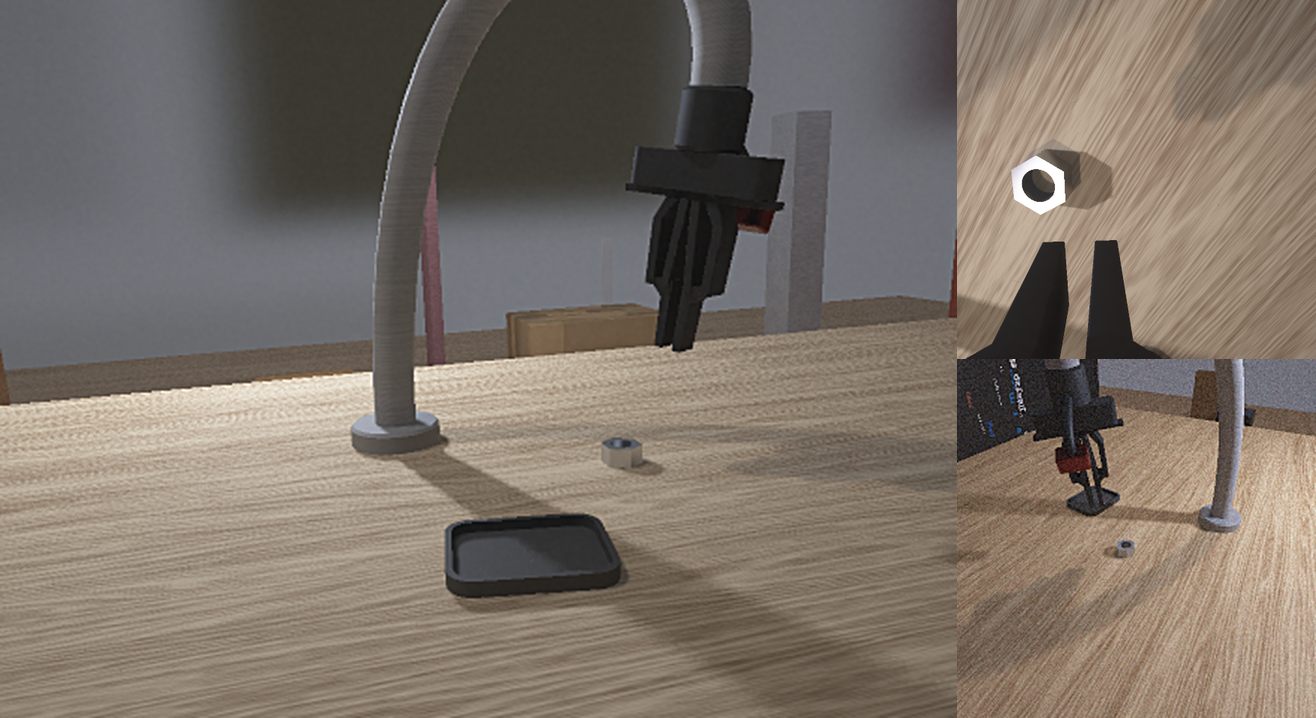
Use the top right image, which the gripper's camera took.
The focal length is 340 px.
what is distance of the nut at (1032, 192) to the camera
21.0 cm
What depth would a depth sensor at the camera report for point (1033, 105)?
20.2 cm
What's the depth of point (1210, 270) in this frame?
22.6 cm
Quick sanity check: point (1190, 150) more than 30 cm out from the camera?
no
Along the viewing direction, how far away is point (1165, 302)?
23.6 cm
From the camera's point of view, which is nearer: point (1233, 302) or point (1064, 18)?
point (1064, 18)
